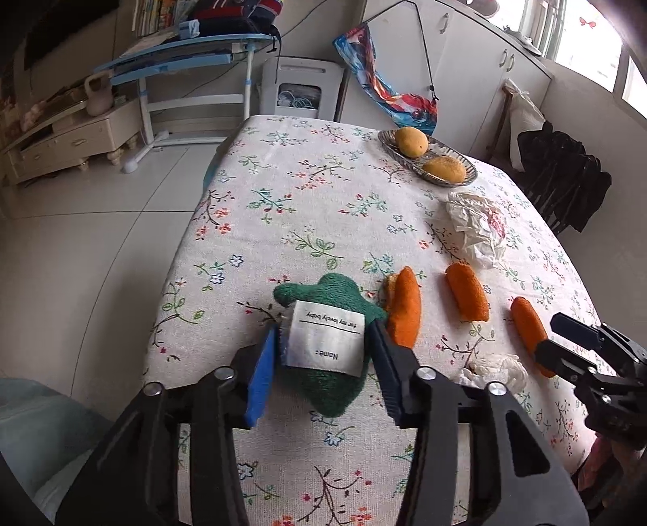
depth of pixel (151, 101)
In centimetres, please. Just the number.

91.4

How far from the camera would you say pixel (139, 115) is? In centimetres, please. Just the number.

90.6

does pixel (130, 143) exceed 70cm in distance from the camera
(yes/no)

Yes

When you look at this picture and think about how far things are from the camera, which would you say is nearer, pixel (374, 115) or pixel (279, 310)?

pixel (279, 310)

